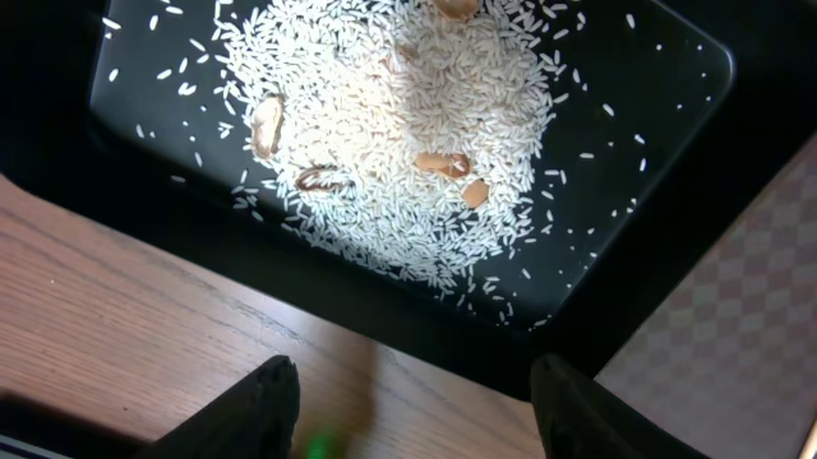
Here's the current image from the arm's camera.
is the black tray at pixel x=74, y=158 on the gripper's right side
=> No
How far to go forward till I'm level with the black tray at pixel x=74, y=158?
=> Approx. 4.1 in
